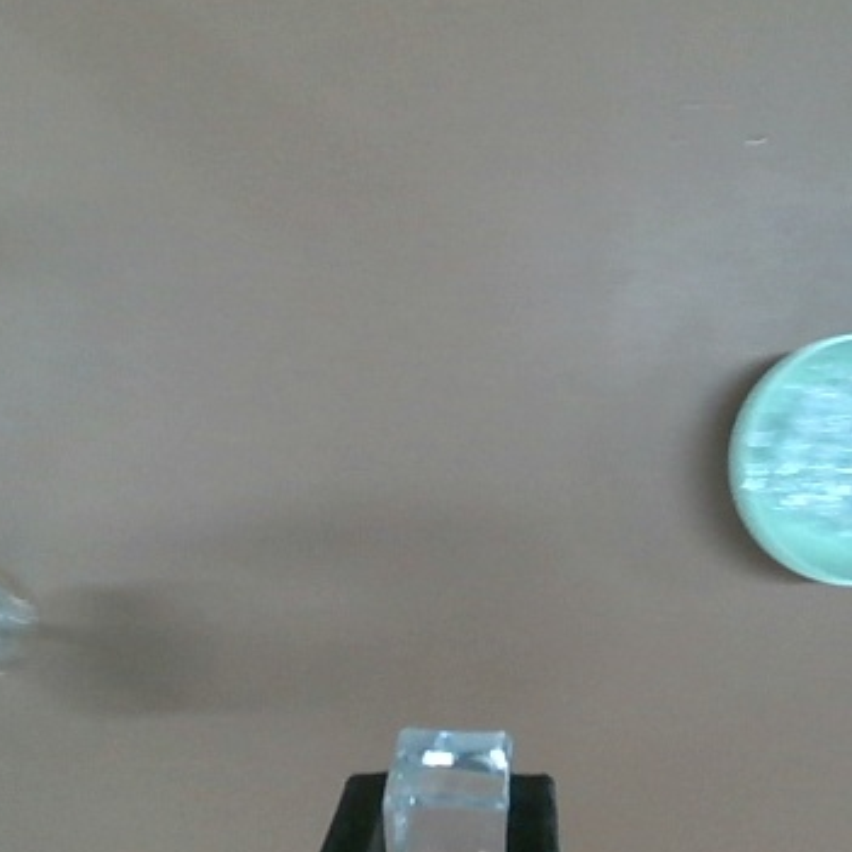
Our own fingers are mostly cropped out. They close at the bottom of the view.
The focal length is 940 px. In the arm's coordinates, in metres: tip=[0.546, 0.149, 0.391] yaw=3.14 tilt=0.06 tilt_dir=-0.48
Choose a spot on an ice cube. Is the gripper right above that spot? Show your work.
Ice cube: pixel (450, 826)
Spot straight below the gripper: (448, 826)
Offset right in the picture ≈ 0.003 m
Offset up in the picture ≈ 0.011 m
Picture right, in the arm's axes = (cos(yaw), sin(yaw)) = (cos(3.14), sin(3.14)) = (-1.000, 0.002)
Picture up, in the arm's axes = (-sin(yaw), cos(yaw)) = (-0.002, -1.000)
Move = offset right * picture right + offset up * picture up = 0.003 * (-1.000, 0.002) + 0.011 * (-0.002, -1.000) = (-0.003, -0.011) m
Target = tip + move = (0.546, 0.149) + (-0.003, -0.011) = (0.543, 0.138) m
Length of the move = sqrt((-0.003)^2 + (-0.011)^2) = 0.011 m
Lined up (within 0.02 m)? 0.011 < 0.02, so yes
